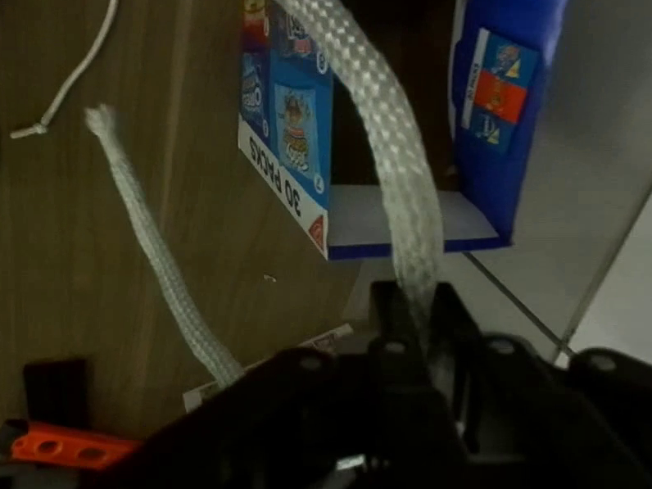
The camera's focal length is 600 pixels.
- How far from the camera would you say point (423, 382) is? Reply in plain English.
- The estimated depth of point (423, 382) from the camera is 11.4 cm.
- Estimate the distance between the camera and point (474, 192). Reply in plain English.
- The estimated depth of point (474, 192) from the camera is 51.2 cm.
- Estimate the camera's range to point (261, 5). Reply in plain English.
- By my estimate, point (261, 5) is 46.4 cm from the camera.
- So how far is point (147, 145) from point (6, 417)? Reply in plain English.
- Point (147, 145) and point (6, 417) sit about 37.8 cm from each other.
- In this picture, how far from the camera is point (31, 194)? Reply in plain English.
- The estimated depth of point (31, 194) from the camera is 56.5 cm.
